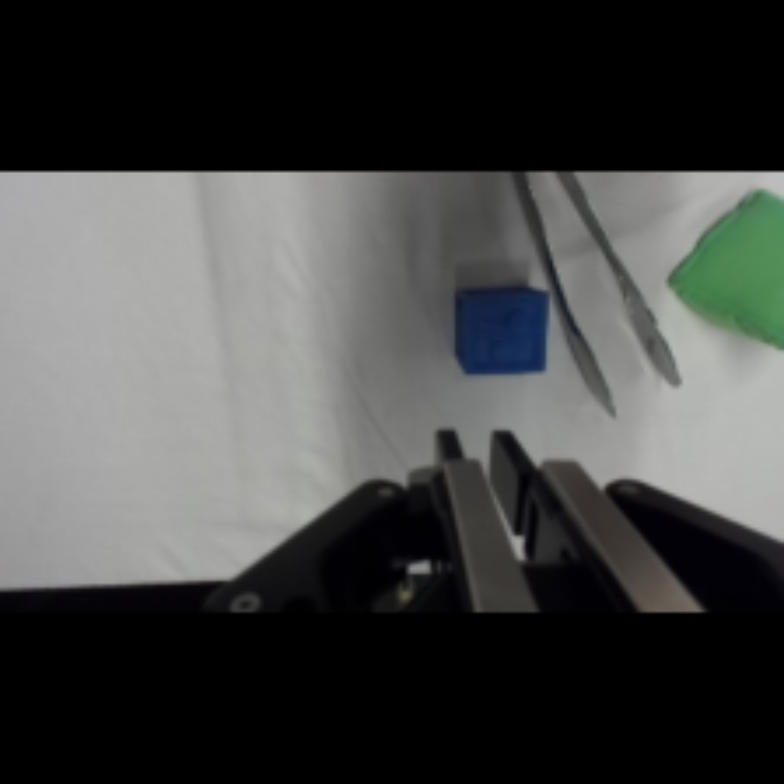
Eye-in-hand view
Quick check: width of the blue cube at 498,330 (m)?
In reality, the blue cube at 498,330 is 0.061 m wide.
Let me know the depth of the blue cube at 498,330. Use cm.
The range from the camera to the blue cube at 498,330 is 29.4 cm.
